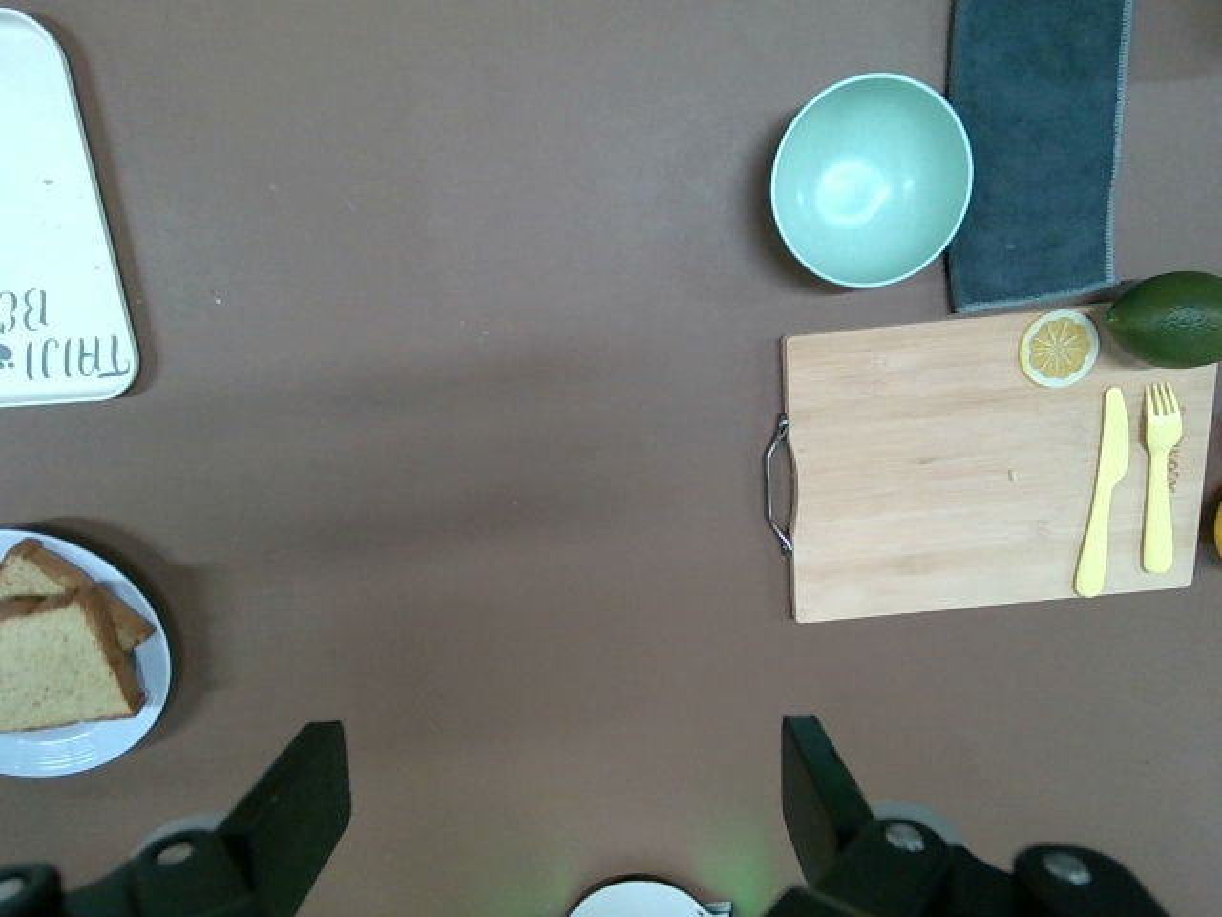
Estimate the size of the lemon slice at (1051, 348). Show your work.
Actual size ≈ 5.9 cm
Edge pixels: (1020, 348), (1098, 348)
Size in pixels = 1098 − 1020 = 78 px
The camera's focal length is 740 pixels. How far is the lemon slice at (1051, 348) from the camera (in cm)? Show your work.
Depth = focal length × actual size ÷ size in pixels = 740 × 5.9 ÷ 78 = 56.0 cm
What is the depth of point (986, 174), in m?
0.527
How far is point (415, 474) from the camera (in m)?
0.587
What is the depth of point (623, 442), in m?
0.581
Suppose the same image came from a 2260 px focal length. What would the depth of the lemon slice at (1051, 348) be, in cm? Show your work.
Depth = focal length × actual size ÷ size in pixels = 2260 × 5.9 ÷ 78 = 170.9 cm
